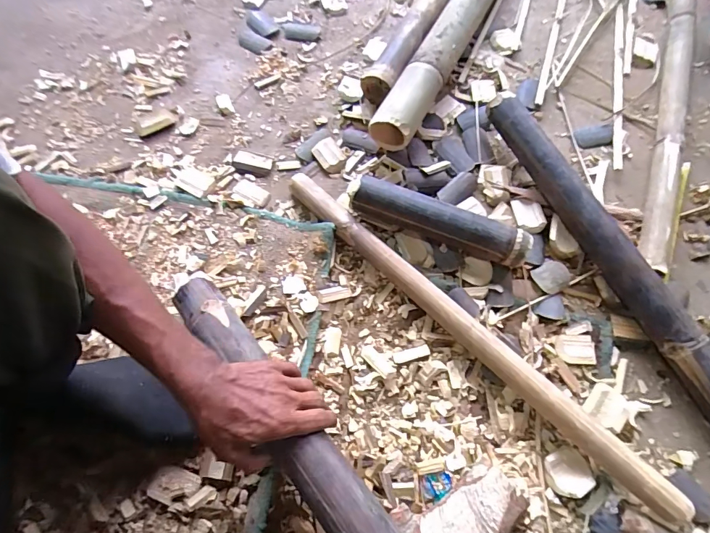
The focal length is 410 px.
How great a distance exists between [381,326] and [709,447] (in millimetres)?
455

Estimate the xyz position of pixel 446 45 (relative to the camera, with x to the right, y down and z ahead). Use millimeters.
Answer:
(152, -366, 674)

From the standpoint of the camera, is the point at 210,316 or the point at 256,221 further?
the point at 256,221

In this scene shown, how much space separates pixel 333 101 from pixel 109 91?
391mm

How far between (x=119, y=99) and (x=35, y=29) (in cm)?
24.9

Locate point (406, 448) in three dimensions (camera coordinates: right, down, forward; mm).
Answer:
(65, 231, 517)

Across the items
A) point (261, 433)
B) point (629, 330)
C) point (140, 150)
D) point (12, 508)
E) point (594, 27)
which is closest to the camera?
point (261, 433)

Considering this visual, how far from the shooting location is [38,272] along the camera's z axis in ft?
0.772

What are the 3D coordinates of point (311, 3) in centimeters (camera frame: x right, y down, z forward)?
(-8.5, -51.8, 80.4)

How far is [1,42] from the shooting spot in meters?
0.755

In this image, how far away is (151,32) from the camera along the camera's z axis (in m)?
0.765

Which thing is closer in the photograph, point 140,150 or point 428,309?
point 428,309

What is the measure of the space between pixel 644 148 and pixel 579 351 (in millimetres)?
391

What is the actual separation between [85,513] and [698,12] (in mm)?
1287

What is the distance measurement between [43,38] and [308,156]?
0.560 metres

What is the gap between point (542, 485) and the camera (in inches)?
19.89

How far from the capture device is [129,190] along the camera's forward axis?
63.7 cm

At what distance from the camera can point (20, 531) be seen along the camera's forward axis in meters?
0.470

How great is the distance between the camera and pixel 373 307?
587 mm

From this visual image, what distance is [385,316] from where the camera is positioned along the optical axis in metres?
0.581

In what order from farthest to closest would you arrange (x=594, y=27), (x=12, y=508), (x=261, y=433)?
(x=594, y=27)
(x=12, y=508)
(x=261, y=433)

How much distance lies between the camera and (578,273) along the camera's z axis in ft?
2.016
